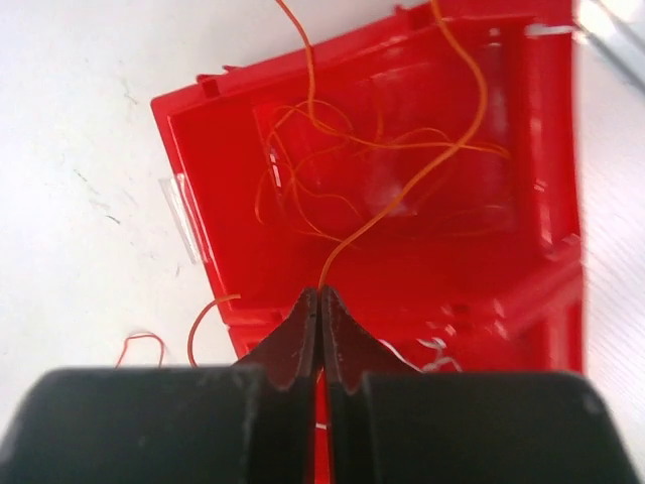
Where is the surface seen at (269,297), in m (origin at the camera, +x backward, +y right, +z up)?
(-0.207, -0.028, -0.026)

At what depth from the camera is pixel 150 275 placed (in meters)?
0.338

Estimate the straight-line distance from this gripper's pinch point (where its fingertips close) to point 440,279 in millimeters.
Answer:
65

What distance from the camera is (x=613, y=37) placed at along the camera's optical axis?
182 millimetres

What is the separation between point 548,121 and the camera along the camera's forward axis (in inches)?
6.46

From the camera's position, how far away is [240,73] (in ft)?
0.524

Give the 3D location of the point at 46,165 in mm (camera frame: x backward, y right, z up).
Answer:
(-334, -237, 70)

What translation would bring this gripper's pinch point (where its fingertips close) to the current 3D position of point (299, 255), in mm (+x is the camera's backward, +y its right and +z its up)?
(-96, -13, 13)

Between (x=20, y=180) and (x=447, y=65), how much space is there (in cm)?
37.1

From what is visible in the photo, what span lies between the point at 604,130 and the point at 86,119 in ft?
1.132

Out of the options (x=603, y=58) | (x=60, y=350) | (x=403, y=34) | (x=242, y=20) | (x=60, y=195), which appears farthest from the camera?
(x=60, y=350)

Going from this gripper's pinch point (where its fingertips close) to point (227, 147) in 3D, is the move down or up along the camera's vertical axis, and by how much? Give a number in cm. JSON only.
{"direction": "up", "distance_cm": 7.1}

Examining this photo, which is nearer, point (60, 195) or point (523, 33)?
point (523, 33)

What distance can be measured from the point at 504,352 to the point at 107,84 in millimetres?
324

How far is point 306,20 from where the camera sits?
0.724ft

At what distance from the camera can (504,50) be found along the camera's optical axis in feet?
0.593

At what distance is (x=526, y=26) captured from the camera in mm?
152

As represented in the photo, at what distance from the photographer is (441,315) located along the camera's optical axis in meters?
0.166

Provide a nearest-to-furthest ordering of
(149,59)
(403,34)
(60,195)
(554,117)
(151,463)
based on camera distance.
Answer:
(151,463) → (403,34) → (554,117) → (149,59) → (60,195)

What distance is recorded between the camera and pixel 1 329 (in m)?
0.446

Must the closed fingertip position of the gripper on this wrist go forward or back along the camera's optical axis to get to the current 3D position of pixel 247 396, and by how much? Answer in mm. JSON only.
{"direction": "back", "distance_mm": 117}

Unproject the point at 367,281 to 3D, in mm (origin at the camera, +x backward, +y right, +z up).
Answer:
(-199, 22, -17)

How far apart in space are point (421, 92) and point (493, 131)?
0.140 feet

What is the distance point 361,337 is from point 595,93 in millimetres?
184

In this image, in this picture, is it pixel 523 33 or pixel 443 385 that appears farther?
pixel 523 33

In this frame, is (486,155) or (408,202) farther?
(408,202)

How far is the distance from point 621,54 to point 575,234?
8.8 cm
